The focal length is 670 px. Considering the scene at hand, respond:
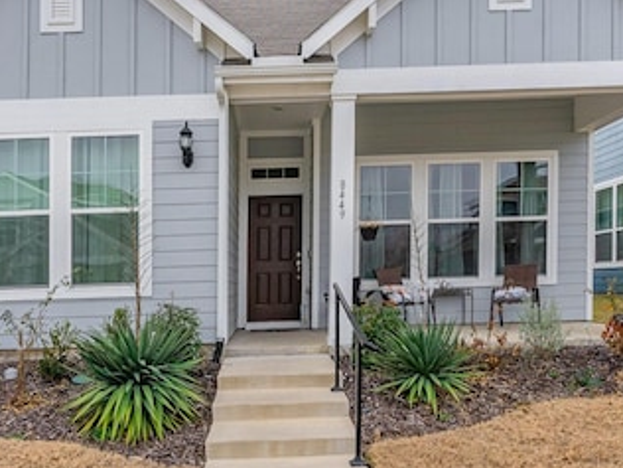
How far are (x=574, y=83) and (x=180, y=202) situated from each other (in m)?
4.63

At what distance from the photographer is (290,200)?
30.9ft

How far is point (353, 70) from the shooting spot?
7.55 metres

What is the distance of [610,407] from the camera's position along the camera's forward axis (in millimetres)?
5891

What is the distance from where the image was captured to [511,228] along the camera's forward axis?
31.0 ft

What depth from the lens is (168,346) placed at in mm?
6081

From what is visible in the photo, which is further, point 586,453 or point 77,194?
point 77,194

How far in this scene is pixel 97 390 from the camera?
5.72 metres

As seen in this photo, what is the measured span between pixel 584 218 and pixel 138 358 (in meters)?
6.60

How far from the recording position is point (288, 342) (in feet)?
25.4

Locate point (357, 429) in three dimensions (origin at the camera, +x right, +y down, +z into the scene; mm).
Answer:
(341, 1476, 5084)

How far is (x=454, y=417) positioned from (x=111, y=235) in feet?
13.8

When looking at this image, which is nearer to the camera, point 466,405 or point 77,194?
point 466,405

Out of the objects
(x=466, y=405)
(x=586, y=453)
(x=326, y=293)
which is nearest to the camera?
(x=586, y=453)

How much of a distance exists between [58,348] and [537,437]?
15.1ft

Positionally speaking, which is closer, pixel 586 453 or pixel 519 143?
pixel 586 453

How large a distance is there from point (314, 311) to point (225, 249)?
6.42ft

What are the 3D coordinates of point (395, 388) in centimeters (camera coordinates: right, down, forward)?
(76, 142, 625)

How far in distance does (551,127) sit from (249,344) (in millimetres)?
5187

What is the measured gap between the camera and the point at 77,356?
23.1 feet

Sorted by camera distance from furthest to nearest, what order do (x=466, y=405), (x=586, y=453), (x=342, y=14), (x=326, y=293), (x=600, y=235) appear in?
(x=600, y=235), (x=326, y=293), (x=342, y=14), (x=466, y=405), (x=586, y=453)

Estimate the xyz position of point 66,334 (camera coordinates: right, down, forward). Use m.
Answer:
(-2.63, 1.07, 6.96)

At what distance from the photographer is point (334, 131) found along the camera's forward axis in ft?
24.5
